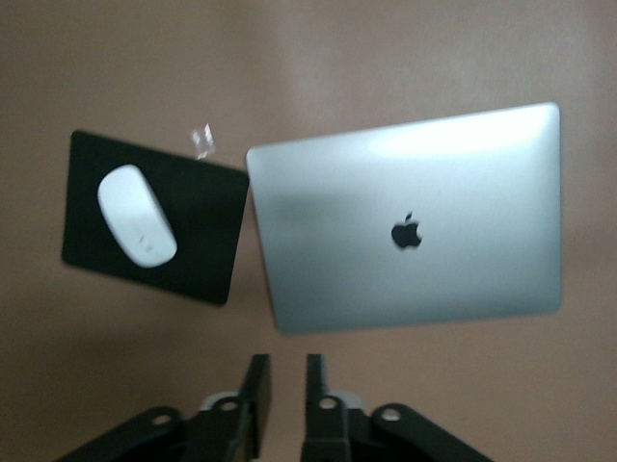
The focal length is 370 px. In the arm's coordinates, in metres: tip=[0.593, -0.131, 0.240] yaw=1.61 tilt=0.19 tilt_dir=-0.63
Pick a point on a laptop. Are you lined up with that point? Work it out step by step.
Laptop: pixel (420, 221)
Where the gripper would land: (328, 240)
Gap right in the picture ≈ 0.094 m
Gap up in the picture ≈ 0.020 m
Picture right, in the arm's axes = (cos(yaw), sin(yaw)) = (cos(1.61), sin(1.61)) = (-0.039, 0.999)
Picture up, in the arm's axes = (-sin(yaw), cos(yaw)) = (-0.999, -0.039)
Move = gap right · picture right + gap up · picture up = 0.094 · (-0.039, 0.999) + 0.020 · (-0.999, -0.039) = (-0.024, 0.093) m
Target = tip + move = (0.593, -0.131) + (-0.024, 0.093) = (0.569, -0.038) m
Length of the move = √((-0.024)² + 0.093²) = 0.096 m
Lined up (within 0.02 m)? 0.096 ≥ 0.02, so no
